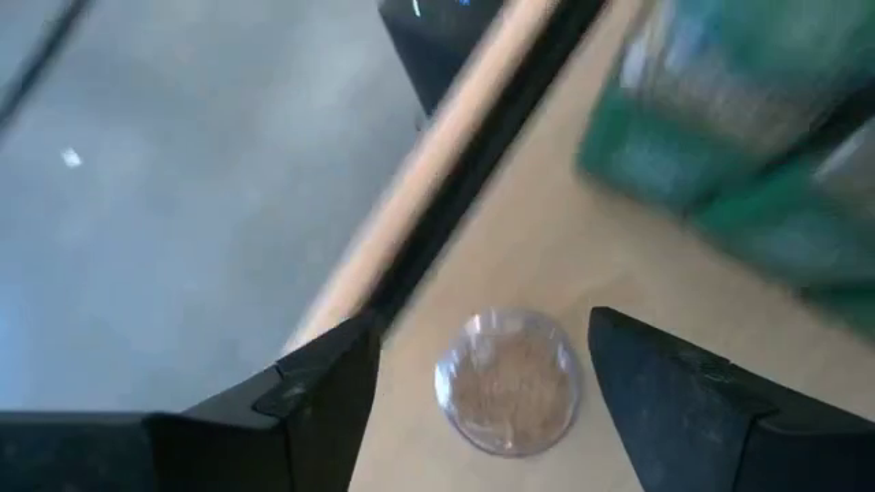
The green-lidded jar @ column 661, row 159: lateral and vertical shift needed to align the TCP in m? 0.056 meters right, then 0.036 meters up
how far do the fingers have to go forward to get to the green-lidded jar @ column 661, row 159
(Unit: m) 0.037 meters
